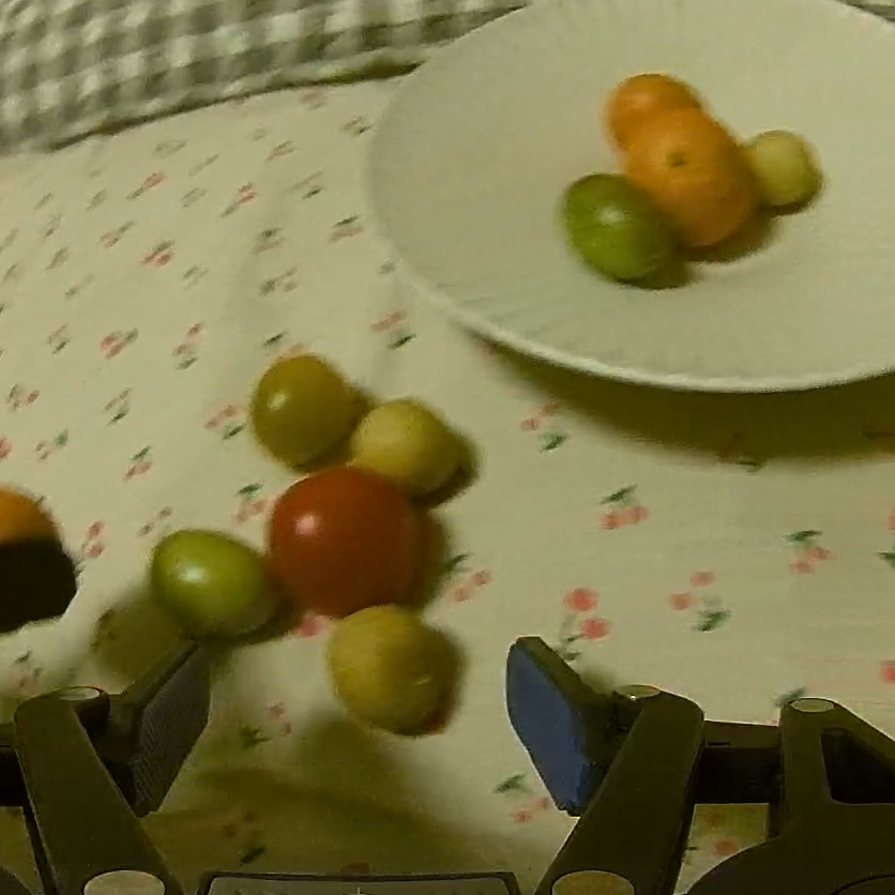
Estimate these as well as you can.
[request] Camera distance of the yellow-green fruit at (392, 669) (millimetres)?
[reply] 173 mm
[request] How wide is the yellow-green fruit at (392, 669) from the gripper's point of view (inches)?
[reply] 1.2 in
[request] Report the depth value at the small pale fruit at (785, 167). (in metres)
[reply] 0.215 m
